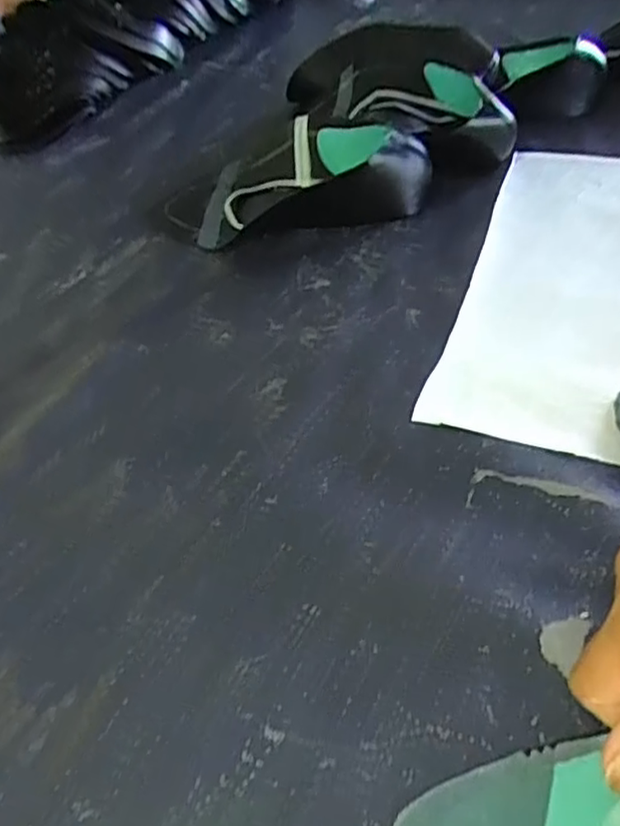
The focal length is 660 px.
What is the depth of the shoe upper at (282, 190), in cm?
61.8
